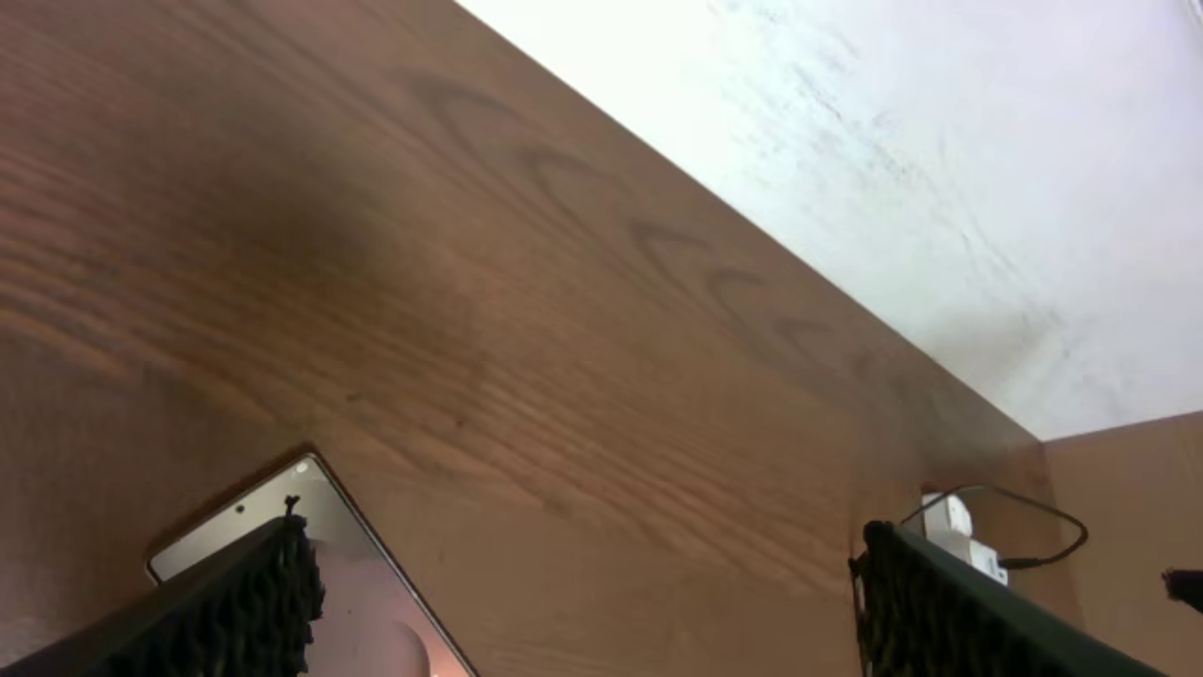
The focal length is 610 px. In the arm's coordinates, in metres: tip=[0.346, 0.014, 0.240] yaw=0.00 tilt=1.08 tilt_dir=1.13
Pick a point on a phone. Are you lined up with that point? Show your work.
Phone: pixel (382, 636)
Where the gripper would land, going straight down: (251, 606)
Gap right in the picture ~ 0.057 m
Gap up in the picture ~ -0.010 m
Picture right, in the arm's axes = (cos(yaw), sin(yaw)) = (cos(0.00), sin(0.00)) = (1.000, 0.000)
Picture up, in the arm's axes = (-sin(yaw), cos(yaw)) = (0.000, 1.000)
Move = gap right * picture right + gap up * picture up = 0.057 * (1.000, 0.000) + (-0.010) * (0.000, 1.000) = (0.057, -0.010) m
Target = tip + move = (0.346, 0.014) + (0.057, -0.010) = (0.403, 0.004) m
Length of the move = sqrt(0.057**2 + (-0.010)**2) = 0.058 m
Lined up (within 0.02 m)? 0.058 >= 0.02, so no
